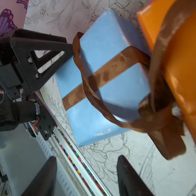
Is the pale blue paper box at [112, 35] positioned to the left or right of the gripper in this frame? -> right
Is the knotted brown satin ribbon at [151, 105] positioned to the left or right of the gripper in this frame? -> right
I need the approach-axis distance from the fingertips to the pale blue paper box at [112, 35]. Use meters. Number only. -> 0.093
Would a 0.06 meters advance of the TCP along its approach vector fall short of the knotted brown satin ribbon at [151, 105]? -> No.
